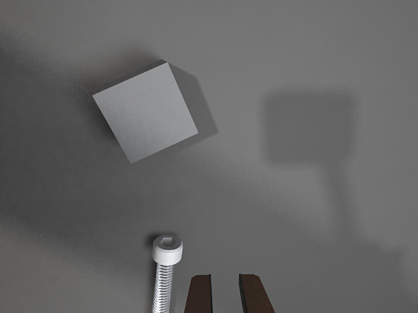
Question: Find the distance between the cube located at (x=146, y=110) and point (x=211, y=233). (in cm) Round it.
Answer: 11 centimetres.

Question: is the cube located at (x=146, y=110) behind point (x=74, y=244) depth-wise
(Y/N)
Answer: N.

Question: How far into the scene is point (x=394, y=154), counting from the camera (cm)? Round it.
Answer: 21 centimetres.

Question: How long would a straight line from point (x=179, y=49) to the bolt located at (x=165, y=270) be (cm)? Round it.
Answer: 13 centimetres.

Question: From the camera, how far is the bolt located at (x=165, y=270) (cm)? Round it.
Answer: 19 centimetres.

Question: Does point (x=22, y=75) fall at a range of less than 30 centimetres from the camera? (Y/N)
Answer: Y.

